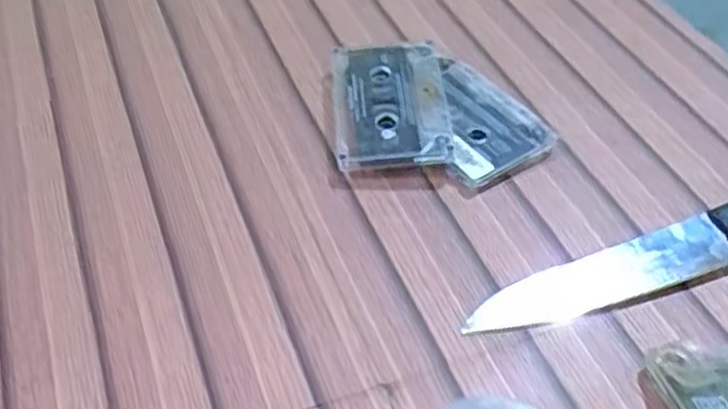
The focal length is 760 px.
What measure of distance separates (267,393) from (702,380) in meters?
0.18

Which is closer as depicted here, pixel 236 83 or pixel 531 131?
pixel 531 131

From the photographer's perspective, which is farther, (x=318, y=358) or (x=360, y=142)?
(x=360, y=142)

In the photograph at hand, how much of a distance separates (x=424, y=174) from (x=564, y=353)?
0.12 m

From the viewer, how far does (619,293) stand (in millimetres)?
370

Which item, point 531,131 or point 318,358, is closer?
point 318,358

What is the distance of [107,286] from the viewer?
36.0 centimetres

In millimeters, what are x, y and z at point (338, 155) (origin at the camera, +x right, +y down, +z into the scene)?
(-15, -27, 412)

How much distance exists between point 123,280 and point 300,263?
0.09 m

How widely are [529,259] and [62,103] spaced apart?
30.2cm

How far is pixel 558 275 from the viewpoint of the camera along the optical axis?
1.223 ft

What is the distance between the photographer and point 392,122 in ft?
1.40

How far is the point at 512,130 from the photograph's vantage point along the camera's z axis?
43.7cm

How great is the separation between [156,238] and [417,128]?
156 mm

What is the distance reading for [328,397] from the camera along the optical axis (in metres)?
0.33

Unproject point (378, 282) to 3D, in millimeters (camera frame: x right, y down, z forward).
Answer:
(6, 38, 369)

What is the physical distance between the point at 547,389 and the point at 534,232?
0.342 ft

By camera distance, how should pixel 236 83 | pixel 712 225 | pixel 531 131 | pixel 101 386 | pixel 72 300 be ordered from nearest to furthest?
pixel 101 386 → pixel 72 300 → pixel 712 225 → pixel 531 131 → pixel 236 83

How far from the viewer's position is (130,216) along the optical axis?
0.40 metres

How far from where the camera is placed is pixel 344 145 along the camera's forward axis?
417 mm

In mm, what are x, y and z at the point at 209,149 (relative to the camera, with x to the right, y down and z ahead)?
(-86, -31, 415)

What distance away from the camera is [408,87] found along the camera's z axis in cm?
44.7

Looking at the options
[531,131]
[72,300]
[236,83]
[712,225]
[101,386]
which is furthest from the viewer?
[236,83]
